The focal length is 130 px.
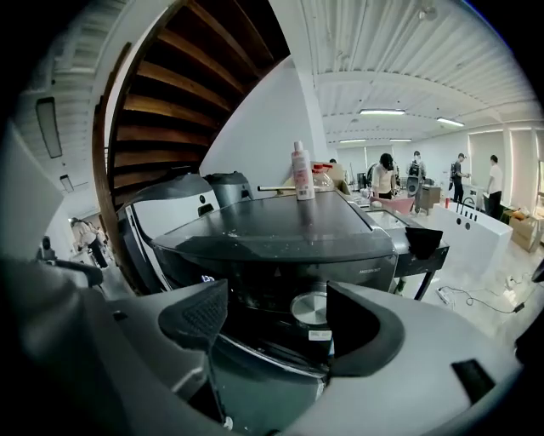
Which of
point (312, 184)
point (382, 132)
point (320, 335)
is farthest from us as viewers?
point (382, 132)

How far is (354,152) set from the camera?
4725 millimetres

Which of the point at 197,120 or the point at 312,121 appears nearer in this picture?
the point at 197,120

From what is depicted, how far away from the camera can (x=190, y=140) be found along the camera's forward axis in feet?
4.098

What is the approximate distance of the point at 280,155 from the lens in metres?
1.463

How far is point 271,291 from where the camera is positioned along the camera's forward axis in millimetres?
165

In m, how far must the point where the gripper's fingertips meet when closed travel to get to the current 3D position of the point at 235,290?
0.114

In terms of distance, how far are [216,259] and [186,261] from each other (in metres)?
0.088

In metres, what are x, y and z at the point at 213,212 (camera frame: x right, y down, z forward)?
(-0.298, -0.033, 0.594)

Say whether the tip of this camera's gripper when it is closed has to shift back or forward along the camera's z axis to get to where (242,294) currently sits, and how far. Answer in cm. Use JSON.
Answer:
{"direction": "forward", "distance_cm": 7.6}

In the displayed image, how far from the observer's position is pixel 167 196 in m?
0.520

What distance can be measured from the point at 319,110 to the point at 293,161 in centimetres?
215.3

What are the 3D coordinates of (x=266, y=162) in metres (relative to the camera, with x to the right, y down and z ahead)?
(-0.101, -0.710, 1.521)

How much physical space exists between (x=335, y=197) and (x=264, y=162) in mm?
1313

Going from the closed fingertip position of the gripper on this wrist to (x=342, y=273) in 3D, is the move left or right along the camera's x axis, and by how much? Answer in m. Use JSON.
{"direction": "right", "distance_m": 0.087}

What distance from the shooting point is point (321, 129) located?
1741 mm

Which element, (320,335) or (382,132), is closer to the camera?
(320,335)

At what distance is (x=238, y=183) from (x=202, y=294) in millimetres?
1323

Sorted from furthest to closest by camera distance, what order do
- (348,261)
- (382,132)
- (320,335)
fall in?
(382,132)
(320,335)
(348,261)

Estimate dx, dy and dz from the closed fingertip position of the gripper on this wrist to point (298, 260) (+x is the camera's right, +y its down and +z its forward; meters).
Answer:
(0.036, -0.004, 0.041)

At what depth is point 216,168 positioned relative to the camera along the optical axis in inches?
65.04

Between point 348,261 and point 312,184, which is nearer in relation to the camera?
point 348,261

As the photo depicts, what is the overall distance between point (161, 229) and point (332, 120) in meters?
4.654

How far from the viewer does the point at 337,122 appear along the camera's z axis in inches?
126.94

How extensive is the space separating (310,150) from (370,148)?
16.832 ft

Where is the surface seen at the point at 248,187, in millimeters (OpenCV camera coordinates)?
(-304, -368, 1463)

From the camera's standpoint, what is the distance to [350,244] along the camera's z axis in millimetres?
150
